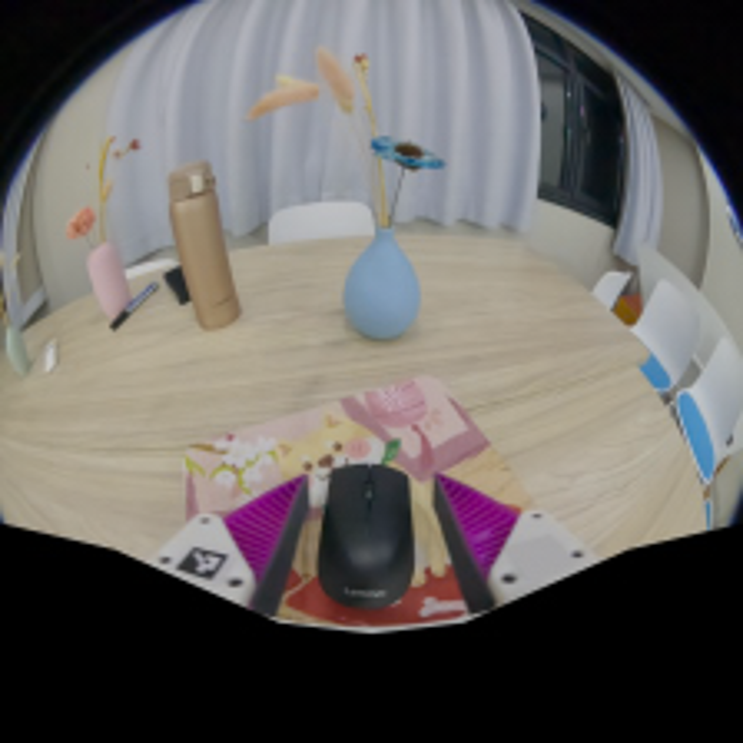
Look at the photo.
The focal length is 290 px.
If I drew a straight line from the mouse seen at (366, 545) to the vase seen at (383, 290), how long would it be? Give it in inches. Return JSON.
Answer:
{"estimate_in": 8.8}
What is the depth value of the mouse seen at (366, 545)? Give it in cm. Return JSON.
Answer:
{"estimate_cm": 14.0}
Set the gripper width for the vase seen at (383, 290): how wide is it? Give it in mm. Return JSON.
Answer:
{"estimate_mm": 75}
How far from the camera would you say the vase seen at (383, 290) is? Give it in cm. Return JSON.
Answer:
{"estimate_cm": 27.7}
